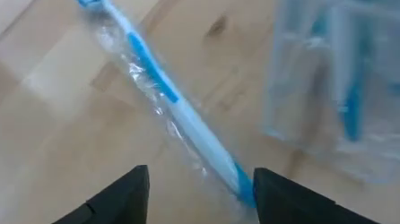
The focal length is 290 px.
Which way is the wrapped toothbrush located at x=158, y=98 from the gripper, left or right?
left

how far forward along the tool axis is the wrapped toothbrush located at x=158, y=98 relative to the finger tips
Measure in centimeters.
5.7 cm

